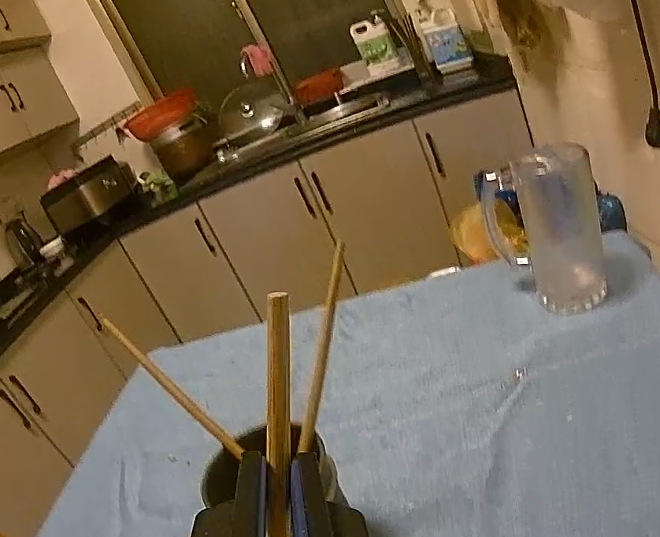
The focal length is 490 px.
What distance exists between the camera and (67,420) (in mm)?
1132

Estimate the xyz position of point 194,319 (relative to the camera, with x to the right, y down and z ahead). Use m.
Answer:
(-0.498, 0.185, 1.738)

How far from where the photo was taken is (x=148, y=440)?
1.637 feet

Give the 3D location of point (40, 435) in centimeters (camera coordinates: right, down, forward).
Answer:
(-74.1, 41.3, 102.9)

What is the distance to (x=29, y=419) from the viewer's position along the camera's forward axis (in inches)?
39.84

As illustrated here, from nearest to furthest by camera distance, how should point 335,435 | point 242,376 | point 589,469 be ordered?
point 589,469 < point 335,435 < point 242,376

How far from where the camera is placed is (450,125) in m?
1.342

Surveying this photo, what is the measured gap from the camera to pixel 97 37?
1.769m

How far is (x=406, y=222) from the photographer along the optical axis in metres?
1.494

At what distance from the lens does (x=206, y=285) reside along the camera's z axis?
1662 millimetres

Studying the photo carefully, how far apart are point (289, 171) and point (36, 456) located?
3.535 feet

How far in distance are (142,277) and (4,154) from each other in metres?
0.757

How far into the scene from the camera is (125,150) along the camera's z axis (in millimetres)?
1993

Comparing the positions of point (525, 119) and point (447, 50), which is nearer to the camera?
point (525, 119)

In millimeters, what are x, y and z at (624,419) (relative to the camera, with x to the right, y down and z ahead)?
(228, 102, 306)

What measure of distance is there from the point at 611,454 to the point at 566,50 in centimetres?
77.7

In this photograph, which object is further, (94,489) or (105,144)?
(105,144)

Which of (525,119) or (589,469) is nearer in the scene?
(589,469)

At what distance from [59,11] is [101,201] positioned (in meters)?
1.034

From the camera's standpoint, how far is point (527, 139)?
1330 millimetres

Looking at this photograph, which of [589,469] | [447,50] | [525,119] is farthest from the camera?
[447,50]

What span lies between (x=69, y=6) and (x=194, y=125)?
0.871 metres

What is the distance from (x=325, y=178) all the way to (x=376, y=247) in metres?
0.272
